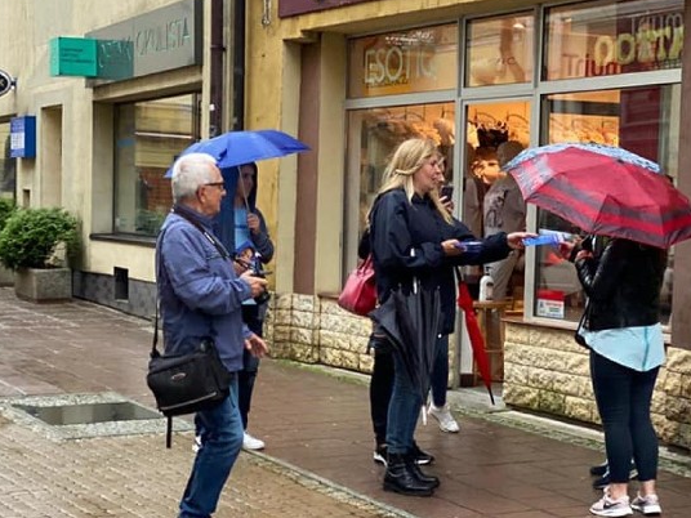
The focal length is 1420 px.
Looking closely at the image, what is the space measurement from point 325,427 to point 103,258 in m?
8.35

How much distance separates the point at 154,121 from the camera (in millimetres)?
17030

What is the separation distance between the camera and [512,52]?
10830 millimetres

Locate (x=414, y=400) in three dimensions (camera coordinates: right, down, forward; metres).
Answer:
(0.37, 0.76, 7.66)

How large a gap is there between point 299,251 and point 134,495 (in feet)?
18.4

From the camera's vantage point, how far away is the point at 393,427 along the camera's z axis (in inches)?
303

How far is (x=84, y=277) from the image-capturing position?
716 inches

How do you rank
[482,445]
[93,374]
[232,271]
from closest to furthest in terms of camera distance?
[232,271] → [482,445] → [93,374]

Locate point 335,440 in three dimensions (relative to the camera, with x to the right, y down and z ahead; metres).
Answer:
(-0.06, 1.19, 9.32)

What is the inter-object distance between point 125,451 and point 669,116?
13.4 feet

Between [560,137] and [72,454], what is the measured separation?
13.6 ft

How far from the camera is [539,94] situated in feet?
34.3

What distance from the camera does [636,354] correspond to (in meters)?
7.11

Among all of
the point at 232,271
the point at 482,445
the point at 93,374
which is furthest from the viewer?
the point at 93,374

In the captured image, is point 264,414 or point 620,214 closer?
point 620,214

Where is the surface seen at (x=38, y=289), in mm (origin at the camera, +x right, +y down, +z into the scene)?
(-3897, 385, 18062)

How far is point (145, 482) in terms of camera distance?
802 centimetres

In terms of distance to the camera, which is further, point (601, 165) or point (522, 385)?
point (522, 385)

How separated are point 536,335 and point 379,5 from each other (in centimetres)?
326

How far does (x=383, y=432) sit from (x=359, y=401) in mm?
2426

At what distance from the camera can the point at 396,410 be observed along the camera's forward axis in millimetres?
7699

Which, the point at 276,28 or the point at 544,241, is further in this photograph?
the point at 276,28

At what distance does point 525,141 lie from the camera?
10.7 m
